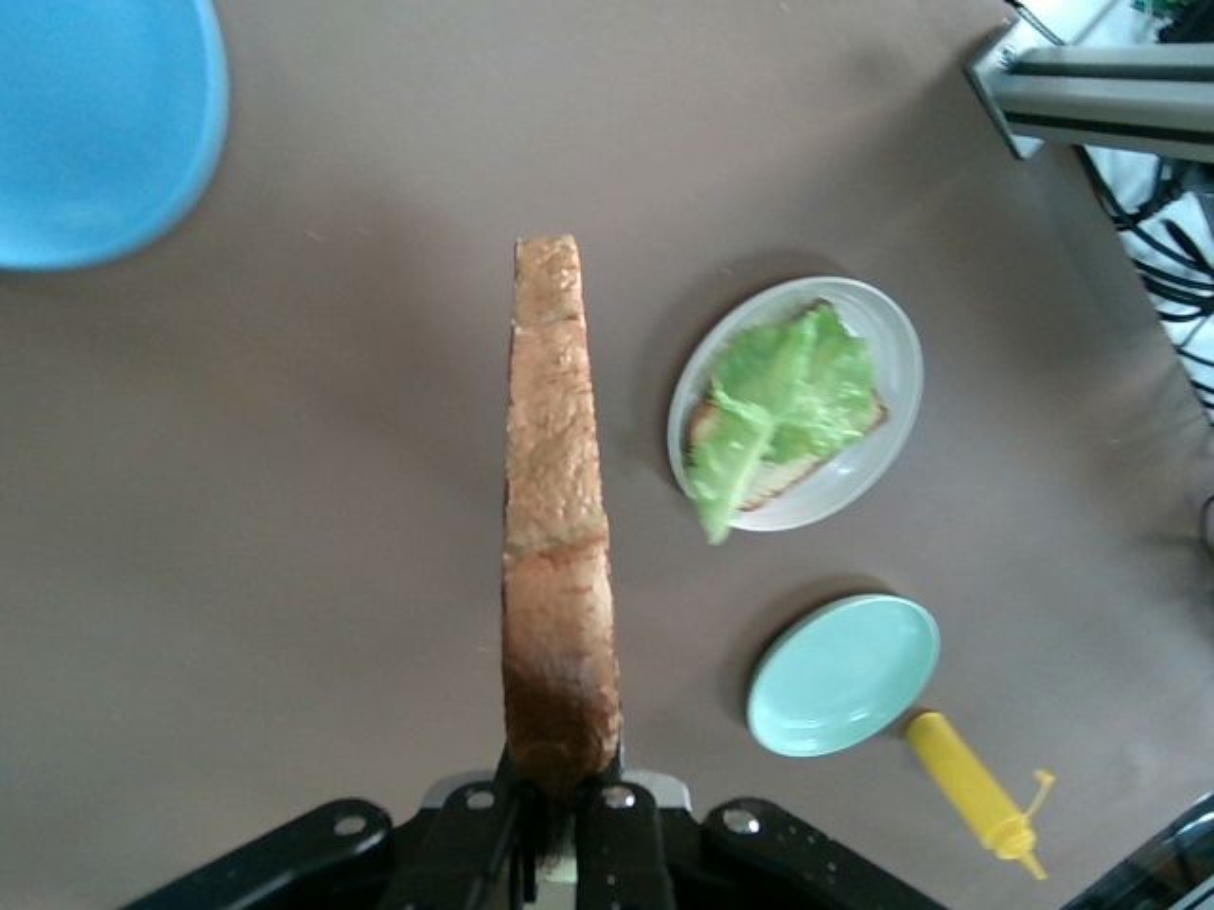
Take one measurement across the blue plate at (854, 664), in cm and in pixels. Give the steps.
True size: about 20.3 cm
Edges: (751, 730), (931, 618)
Size in the image = sqrt((931 - 751)^2 + (730 - 618)^2) = 212 px
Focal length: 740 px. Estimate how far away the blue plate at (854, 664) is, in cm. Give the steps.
Distance from the camera = focal length * true size / size in the image = 740 * 20.3 / 212 = 70.9 cm
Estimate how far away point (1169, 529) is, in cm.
78.0
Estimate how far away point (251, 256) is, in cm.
39.8
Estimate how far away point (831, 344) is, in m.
0.494
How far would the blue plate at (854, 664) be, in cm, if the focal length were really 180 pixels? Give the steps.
Distance from the camera = focal length * true size / size in the image = 180 * 20.3 / 212 = 17.2 cm
